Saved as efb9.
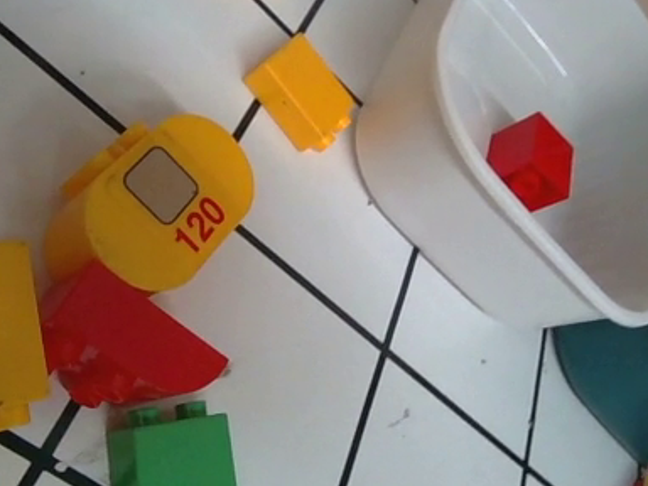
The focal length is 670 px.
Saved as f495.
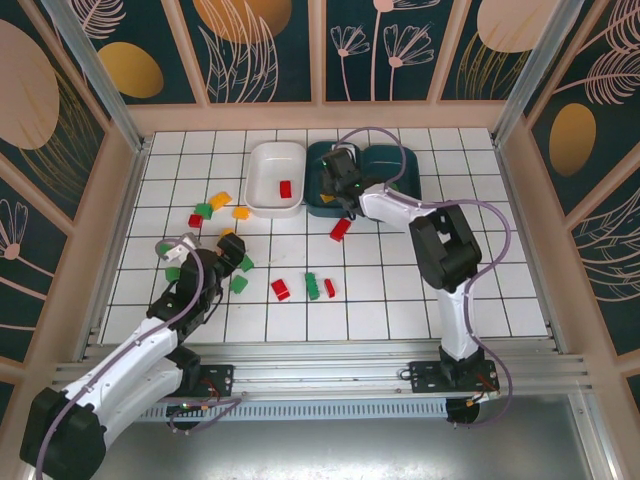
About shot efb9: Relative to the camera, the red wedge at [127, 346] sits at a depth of 17 cm.
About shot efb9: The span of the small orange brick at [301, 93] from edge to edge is 4 cm.
